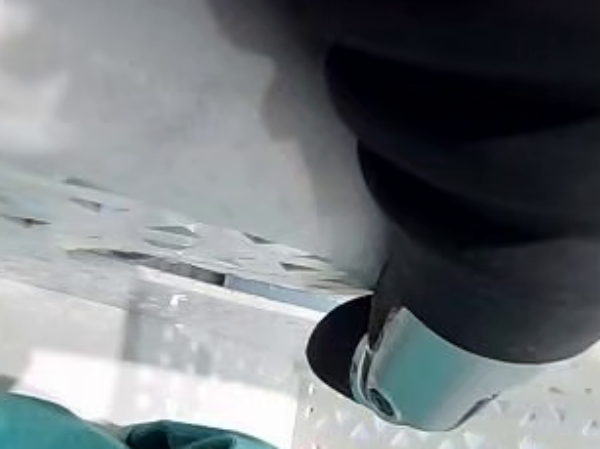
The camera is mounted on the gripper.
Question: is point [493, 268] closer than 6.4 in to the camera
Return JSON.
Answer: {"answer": true}

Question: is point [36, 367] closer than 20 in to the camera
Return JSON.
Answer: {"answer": true}

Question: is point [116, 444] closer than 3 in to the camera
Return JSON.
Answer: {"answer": false}

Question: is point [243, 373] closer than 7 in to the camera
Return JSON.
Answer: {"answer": false}

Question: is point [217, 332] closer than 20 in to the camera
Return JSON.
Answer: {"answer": true}

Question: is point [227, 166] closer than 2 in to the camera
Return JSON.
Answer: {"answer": false}

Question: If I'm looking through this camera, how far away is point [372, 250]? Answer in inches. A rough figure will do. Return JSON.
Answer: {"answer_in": 3}

